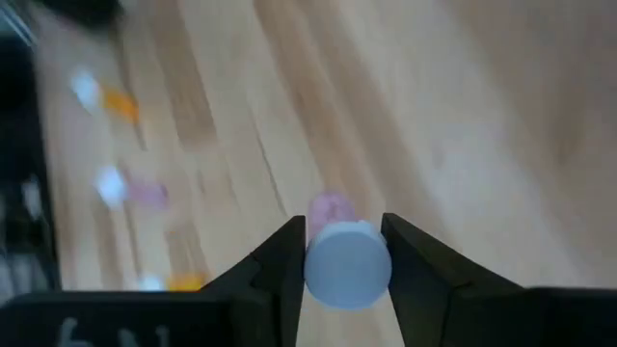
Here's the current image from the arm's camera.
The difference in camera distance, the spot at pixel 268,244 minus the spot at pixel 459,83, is -19.7 cm.
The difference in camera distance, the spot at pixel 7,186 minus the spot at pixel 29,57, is -9.8 cm.
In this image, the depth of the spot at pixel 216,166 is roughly 32.8 cm.
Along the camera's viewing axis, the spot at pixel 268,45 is 34.6 cm out.
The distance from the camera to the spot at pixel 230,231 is 30.6 cm.
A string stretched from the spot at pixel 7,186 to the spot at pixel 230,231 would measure 28.4 cm.
